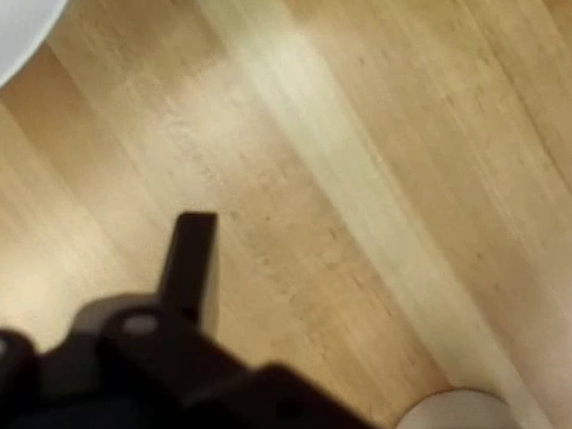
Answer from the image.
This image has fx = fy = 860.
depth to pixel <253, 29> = 0.301 m
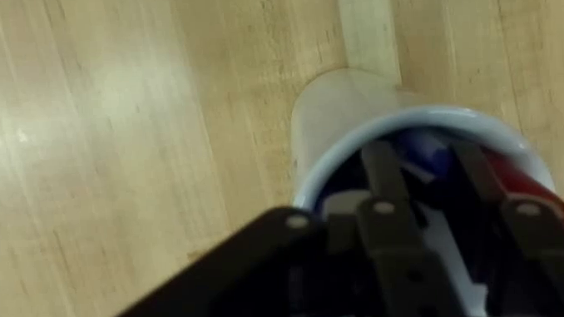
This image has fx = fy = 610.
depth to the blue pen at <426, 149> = 0.163 m
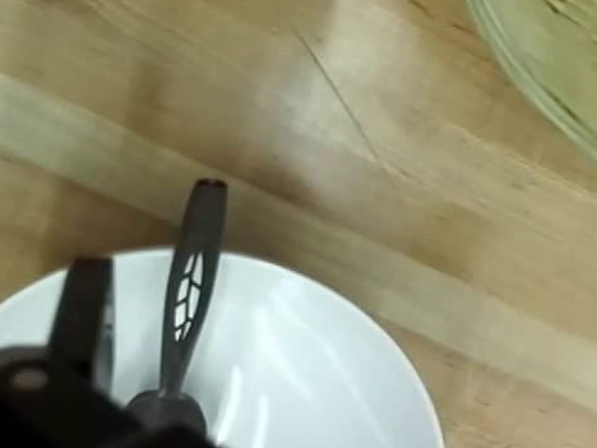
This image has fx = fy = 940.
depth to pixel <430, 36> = 0.334 m
